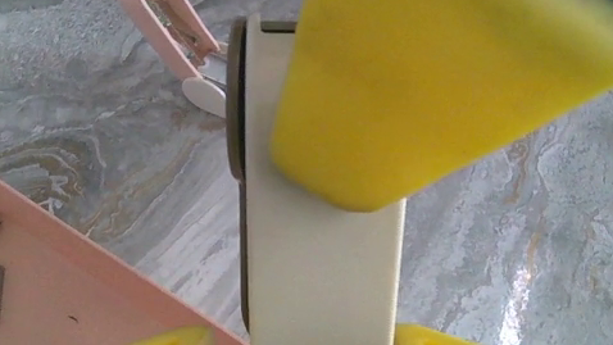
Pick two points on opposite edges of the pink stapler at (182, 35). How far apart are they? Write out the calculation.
Actual size ~ 2.6 cm
Edge pixels: (159, 53), (202, 22)
Size in the image = sqrt((202 - 159)**2 + (53 - 22)**2) = 53 px
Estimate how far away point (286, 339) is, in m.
0.073
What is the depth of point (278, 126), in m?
0.061
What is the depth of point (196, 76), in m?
0.242
